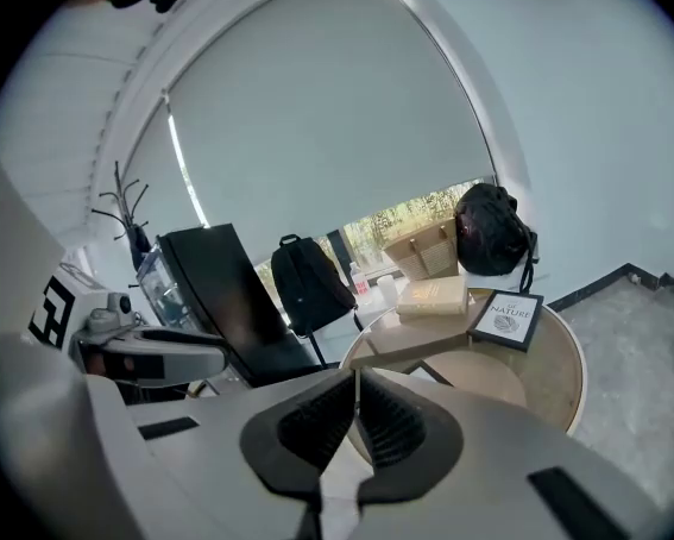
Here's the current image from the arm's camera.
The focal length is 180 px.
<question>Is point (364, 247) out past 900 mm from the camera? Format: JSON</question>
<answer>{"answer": true}</answer>
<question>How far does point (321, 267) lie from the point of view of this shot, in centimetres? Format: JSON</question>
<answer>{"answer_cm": 98.3}</answer>
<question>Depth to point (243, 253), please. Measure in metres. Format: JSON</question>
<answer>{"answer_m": 0.931}</answer>
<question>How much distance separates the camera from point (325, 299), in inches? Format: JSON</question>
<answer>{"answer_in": 37.2}</answer>
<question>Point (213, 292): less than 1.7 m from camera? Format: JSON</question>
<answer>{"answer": true}</answer>
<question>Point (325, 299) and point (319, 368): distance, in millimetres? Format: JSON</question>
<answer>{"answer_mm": 564}</answer>
